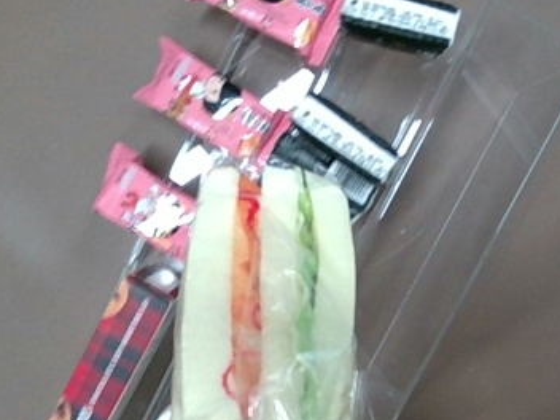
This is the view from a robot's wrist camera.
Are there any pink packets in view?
Yes, there are pink packets in view.

Estimate the distance from the camera to the sandwich @ (268,307). In inches, please.
6 in.

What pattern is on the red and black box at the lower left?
It has a plaid pattern.

How far would I have to move to get from the sandwich @ (268,307) to the spot at pixel (250,56) in a straight line? In inches, please.
16 in.

Distance of the spot at pixel (420,233) from the lens? In inches, please.
21 in.

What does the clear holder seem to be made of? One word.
Plastic

